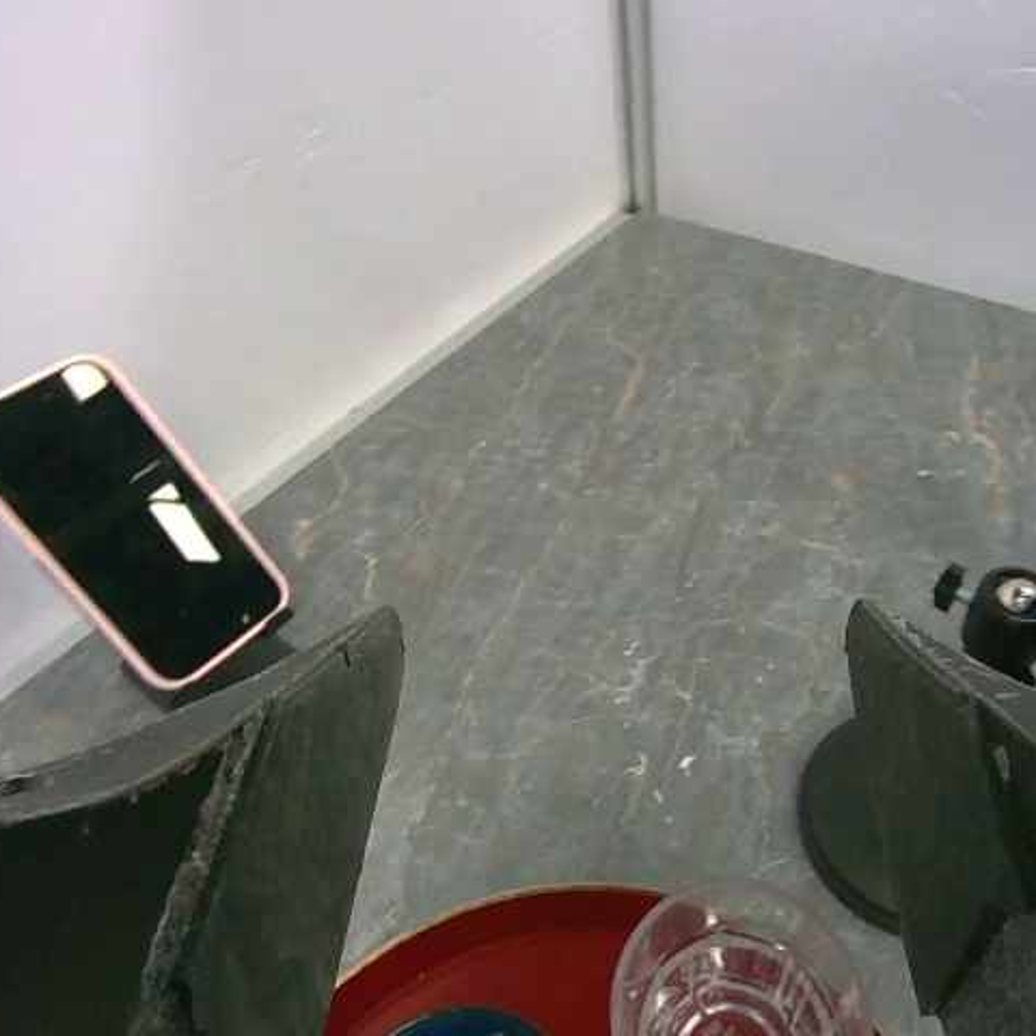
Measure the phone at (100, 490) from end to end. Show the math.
Real size ≈ 15.2 cm
Edge pixels: (11, 387), (238, 650)
Size in pixels = √((238 - 11)² + (650 - 387)²) = 347 px
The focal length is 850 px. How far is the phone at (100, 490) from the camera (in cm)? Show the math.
Depth = focal length · real size / size in pixels = 850 · 15.2 / 347 = 37.2 cm
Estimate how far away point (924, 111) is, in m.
0.688
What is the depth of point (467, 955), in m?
0.364
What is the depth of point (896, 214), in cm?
75.1
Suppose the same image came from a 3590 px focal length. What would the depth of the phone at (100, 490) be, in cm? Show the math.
Depth = focal length · real size / size in pixels = 3590 · 15.2 / 347 = 157.3 cm
